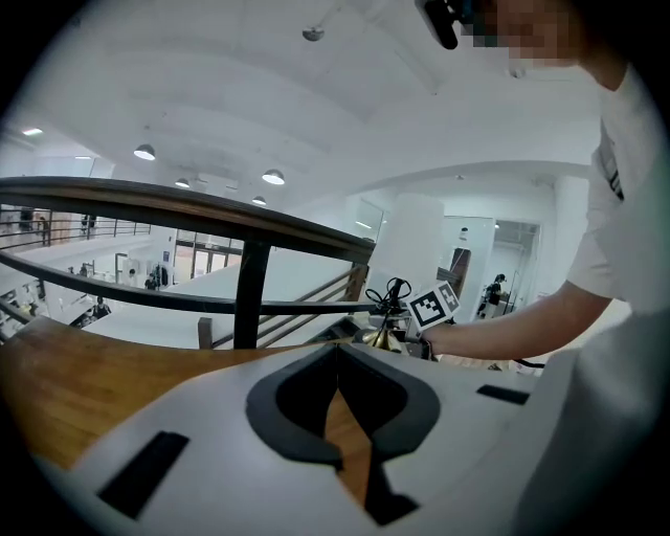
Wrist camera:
How far is the surface at 420,162 from where the picture was taken?
Answer: About 1.56 meters.
How far is the curved dark railing near 210,208 from me, looking through this camera?
Answer: About 0.24 meters.
what's the real distance the curved dark railing near 210,208 to the surface at 211,190
Answer: About 6.16 meters.
Camera-to-surface at 200,315 range?
Answer: About 1.40 meters.
Which is farther out, the surface at 328,239 or the surface at 310,181?
Answer: The surface at 310,181.
